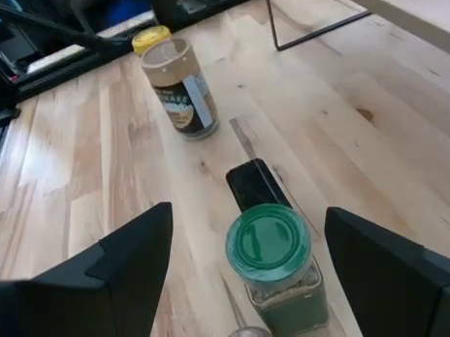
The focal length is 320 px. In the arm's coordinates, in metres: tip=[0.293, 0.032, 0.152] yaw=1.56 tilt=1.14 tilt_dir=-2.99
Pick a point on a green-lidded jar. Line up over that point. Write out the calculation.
Green-lidded jar: pixel (277, 255)
Spot straight below the gripper: (285, 286)
Gap right in the image ≈ 0.000 m
Gap up in the image ≈ 0.014 m
Image right, in the arm's axes = (cos(yaw), sin(yaw)) = (cos(1.56), sin(1.56)) = (0.011, 1.000)
Image up, in the arm's axes = (-sin(yaw), cos(yaw)) = (-1.000, 0.011)
Move = gap right × image right + gap up × image up = 0.000 × (0.011, 1.000) + 0.014 × (-1.000, 0.011) = (-0.014, 0.000) m
Target = tip + move = (0.293, 0.032) + (-0.014, 0.000) = (0.279, 0.032) m
Length of the move = √((-0.014)² + 0.000²) = 0.014 m
Already lined up (within 0.02 m)? 0.014 < 0.02, so yes
